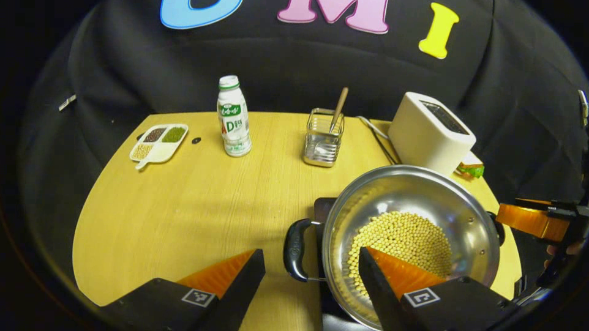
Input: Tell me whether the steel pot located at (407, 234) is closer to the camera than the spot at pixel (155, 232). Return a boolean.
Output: true
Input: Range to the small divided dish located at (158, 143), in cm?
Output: 43.9 centimeters
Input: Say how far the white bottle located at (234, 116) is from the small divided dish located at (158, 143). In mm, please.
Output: 263 millimeters
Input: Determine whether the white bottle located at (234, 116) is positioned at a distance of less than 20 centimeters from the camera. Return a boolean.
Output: false
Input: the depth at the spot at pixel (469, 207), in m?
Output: 0.215 meters
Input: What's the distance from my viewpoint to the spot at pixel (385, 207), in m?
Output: 0.273 meters
